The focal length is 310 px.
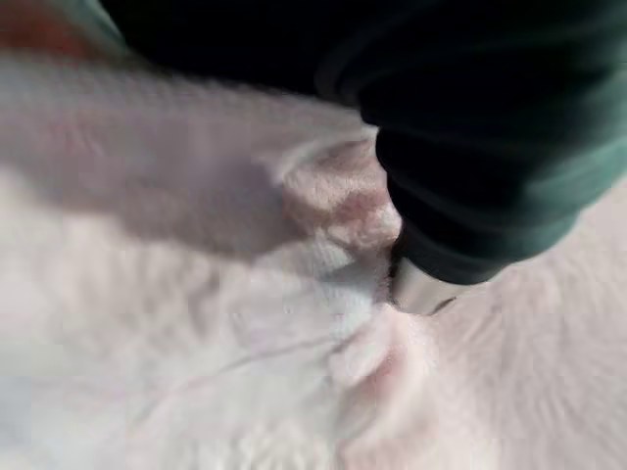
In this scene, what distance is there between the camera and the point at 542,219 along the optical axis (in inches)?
3.05

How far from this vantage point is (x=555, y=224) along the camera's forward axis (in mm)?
86

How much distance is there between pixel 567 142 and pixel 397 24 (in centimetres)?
3.7

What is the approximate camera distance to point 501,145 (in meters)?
0.061

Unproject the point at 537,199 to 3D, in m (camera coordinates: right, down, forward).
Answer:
(0.049, -0.012, 0.070)

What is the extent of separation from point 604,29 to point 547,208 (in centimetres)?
4.1

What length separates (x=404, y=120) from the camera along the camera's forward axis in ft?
0.239

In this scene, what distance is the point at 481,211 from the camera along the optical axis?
0.075m

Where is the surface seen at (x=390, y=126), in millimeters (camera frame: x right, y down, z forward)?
(18, -32, 79)

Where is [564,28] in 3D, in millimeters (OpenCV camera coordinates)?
(33, -30, 41)

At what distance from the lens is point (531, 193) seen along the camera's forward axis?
0.223ft

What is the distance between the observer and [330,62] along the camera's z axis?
0.247 ft

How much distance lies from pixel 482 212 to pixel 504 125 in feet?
0.077

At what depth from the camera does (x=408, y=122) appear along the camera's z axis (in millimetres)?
72

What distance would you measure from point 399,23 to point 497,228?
0.176ft

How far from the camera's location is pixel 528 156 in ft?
0.200
